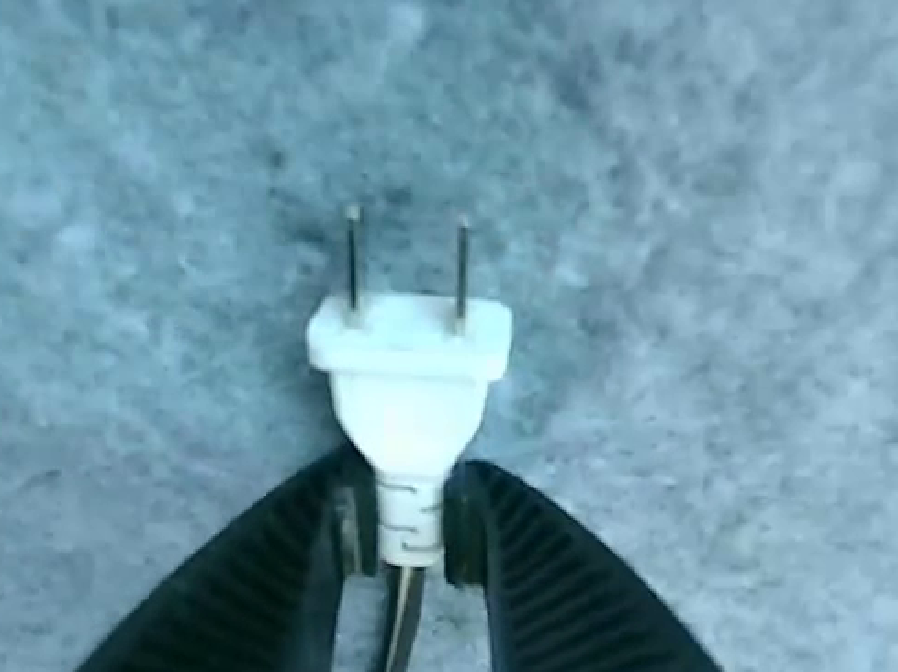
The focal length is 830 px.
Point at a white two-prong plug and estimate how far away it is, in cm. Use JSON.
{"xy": [412, 360], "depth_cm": 10.4}
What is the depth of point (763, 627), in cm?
14.4
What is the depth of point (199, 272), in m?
0.118
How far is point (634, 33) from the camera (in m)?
0.106
